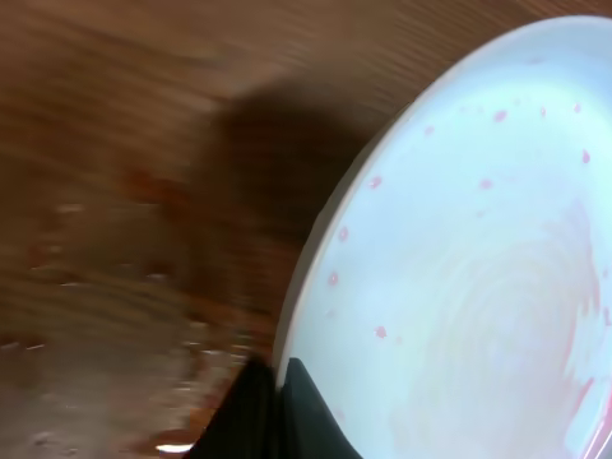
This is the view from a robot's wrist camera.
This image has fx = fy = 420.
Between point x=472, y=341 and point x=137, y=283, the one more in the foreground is point x=472, y=341.
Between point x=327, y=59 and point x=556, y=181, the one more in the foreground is point x=556, y=181.
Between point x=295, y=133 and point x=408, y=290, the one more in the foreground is point x=408, y=290.
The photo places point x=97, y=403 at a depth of 19.9 centimetres.
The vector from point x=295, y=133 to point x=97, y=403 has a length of 17.1 centimetres.
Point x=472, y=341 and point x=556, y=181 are 5.0 centimetres apart.
